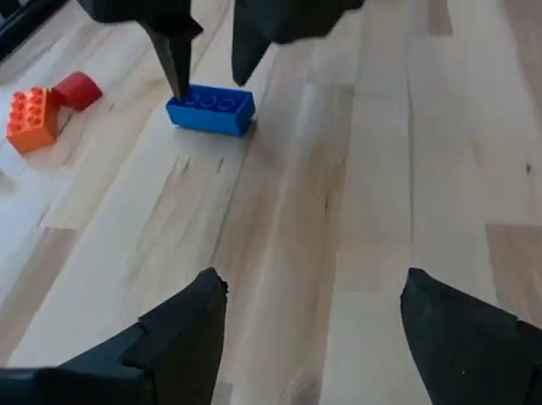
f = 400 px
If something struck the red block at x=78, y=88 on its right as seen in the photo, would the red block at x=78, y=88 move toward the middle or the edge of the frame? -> The edge.
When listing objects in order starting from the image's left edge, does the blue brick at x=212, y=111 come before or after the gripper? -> Before.
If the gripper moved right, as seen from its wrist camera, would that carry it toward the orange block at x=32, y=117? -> No.
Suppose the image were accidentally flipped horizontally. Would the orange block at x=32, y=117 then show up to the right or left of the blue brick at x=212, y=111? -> Right.
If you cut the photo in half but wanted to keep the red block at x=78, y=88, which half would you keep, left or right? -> Left.
